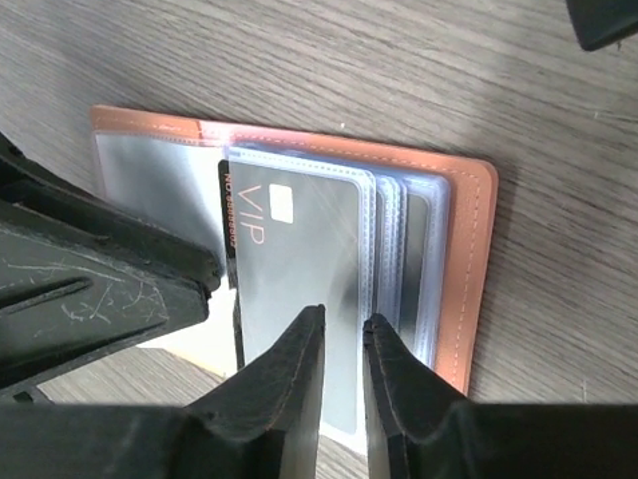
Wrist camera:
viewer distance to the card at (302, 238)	0.162 m
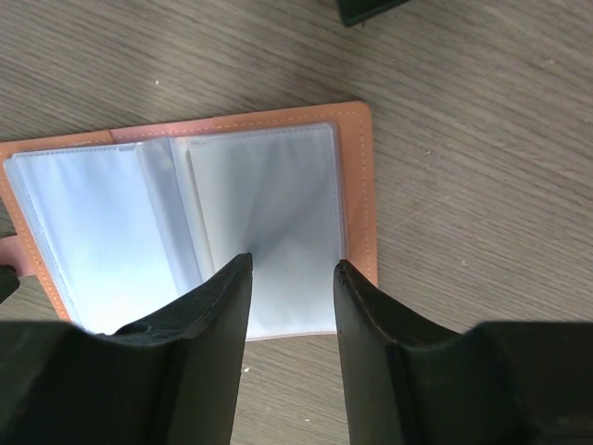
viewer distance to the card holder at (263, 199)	0.146 m
